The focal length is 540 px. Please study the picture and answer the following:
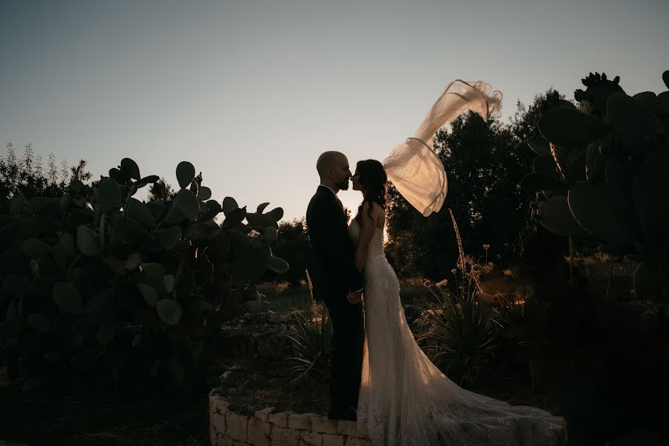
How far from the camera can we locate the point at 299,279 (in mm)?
24953

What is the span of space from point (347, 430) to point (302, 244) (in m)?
22.0

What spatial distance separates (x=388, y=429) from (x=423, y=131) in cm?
211

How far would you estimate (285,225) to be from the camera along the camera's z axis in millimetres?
28125

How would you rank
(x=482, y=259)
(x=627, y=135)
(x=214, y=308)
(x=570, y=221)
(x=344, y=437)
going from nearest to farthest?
(x=627, y=135)
(x=570, y=221)
(x=344, y=437)
(x=214, y=308)
(x=482, y=259)

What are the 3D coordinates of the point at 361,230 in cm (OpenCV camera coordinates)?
(20, 6, 393)

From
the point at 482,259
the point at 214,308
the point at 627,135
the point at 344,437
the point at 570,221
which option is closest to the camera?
the point at 627,135

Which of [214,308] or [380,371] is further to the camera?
[214,308]

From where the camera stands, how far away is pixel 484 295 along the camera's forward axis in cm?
535

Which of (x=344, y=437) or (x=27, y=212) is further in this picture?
(x=27, y=212)

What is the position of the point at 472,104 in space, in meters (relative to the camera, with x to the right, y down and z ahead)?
(0.96, -0.82, 3.78)

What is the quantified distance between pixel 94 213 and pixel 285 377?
3.18m

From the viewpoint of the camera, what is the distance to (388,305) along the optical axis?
402cm

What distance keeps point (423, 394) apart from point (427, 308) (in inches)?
114

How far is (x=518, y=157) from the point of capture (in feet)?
54.5

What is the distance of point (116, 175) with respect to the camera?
6918 mm

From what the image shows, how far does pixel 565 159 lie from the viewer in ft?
10.2

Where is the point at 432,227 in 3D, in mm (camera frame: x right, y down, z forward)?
(2973, 147, 16562)

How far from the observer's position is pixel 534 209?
3.54m

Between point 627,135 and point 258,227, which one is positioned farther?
point 258,227

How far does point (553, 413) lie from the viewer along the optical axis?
3.85m

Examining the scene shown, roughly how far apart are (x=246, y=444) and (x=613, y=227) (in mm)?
3250

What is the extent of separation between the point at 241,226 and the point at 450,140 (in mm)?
13003
